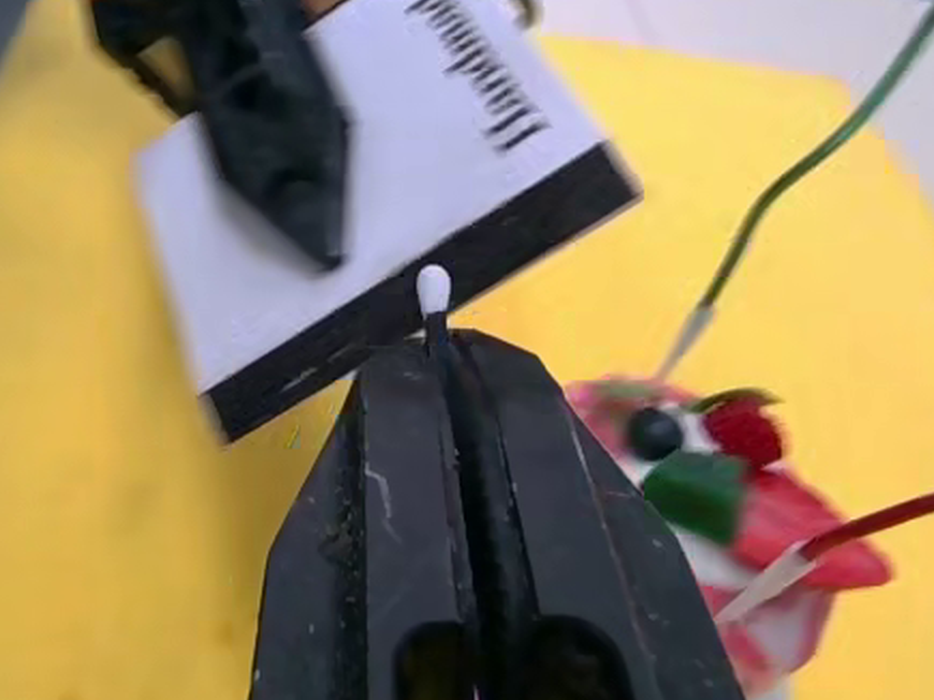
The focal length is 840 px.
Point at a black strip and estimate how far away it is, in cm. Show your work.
Pixel: (587, 190)
Edge pixels: (218, 413), (621, 170)
Size in pixels = sqrt((621 - 218)^2 + (413 - 170)^2) = 471 px
Physical size: about 8.2 cm
Distance = focal length * physical size / size in pixels = 840 * 8.2 / 471 = 14.6 cm
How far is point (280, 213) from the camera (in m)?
0.155
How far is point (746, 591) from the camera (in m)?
0.190
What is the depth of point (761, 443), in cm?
20.2
